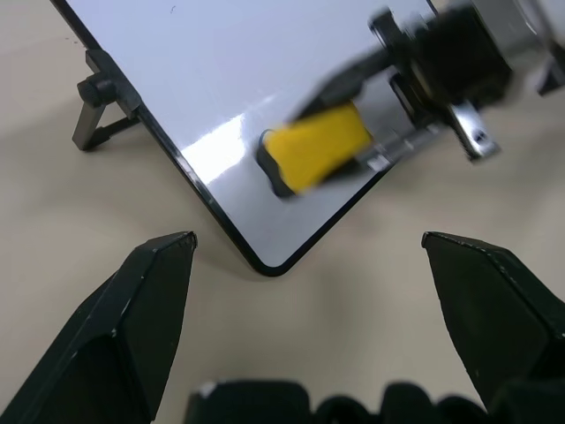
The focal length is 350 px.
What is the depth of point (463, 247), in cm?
8.3
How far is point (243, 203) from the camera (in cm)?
17.7
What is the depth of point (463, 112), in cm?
16.0
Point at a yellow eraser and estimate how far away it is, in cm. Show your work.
Location: (306, 150)
Endpoints: (266, 171), (363, 122)
Apparent size = sqrt((363 - 266)**2 + (171 - 122)**2) = 109 px
Physical size ~ 5.7 cm
Depth = focal length * physical size / apparent size = 350 * 5.7 / 109 = 18.3 cm
